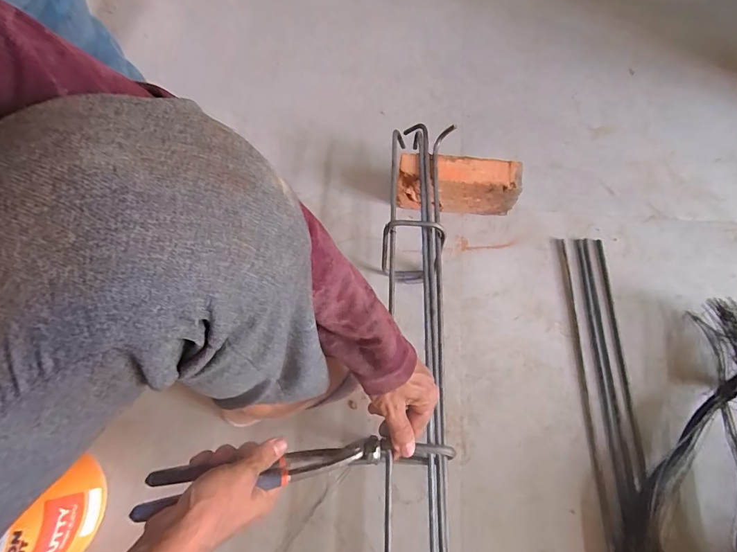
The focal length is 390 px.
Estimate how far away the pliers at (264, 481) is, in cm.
38.3
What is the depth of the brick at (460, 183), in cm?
64.9
